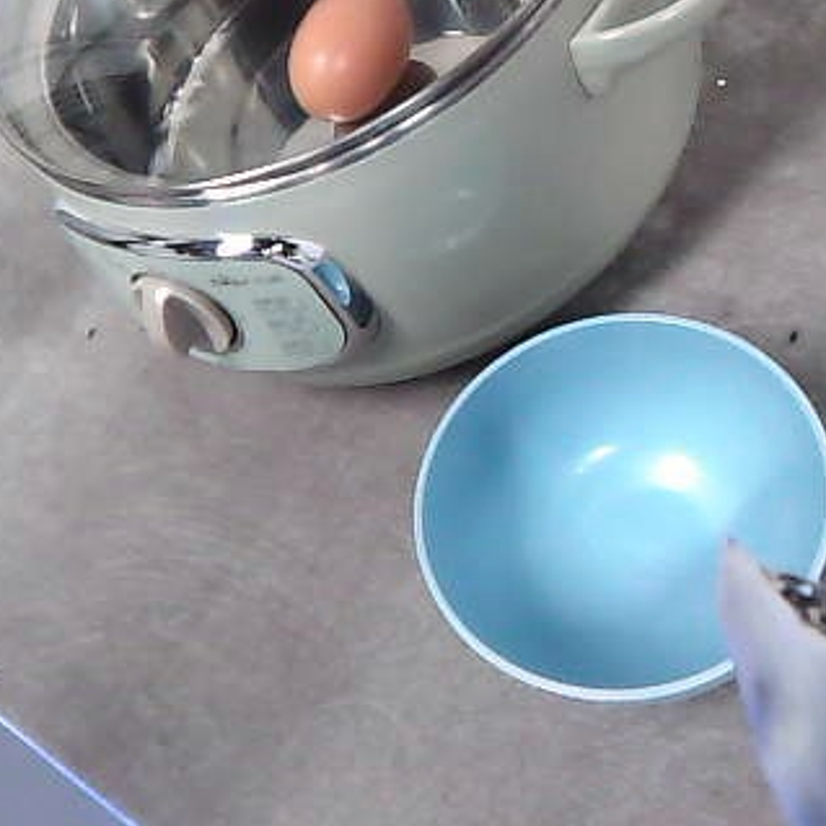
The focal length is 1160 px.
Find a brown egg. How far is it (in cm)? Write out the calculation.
Position in the image: (350, 47)
Opposite edges: (291, 50), (407, 50)
Apparent span = 407 - 291 = 116 px
Real span: about 4.4 cm
Depth = focal length * real span / apparent span = 1160 * 4.4 / 116 = 44.0 cm
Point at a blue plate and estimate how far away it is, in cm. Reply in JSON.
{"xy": [591, 469], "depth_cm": 38.5}
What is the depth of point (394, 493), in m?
0.427
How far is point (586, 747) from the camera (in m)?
0.359
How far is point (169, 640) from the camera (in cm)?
43.5
